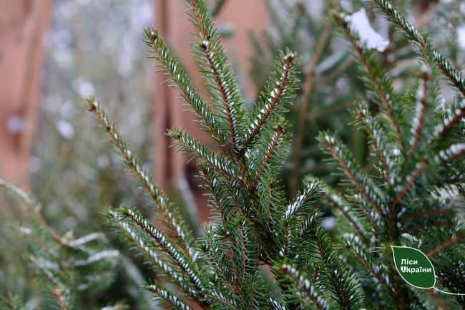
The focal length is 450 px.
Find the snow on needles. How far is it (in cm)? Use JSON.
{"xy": [366, 31], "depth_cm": 46.3}
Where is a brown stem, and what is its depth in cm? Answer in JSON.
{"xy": [222, 96], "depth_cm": 44.3}
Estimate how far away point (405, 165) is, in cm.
39.4
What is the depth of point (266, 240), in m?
0.47
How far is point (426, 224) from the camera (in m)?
0.42
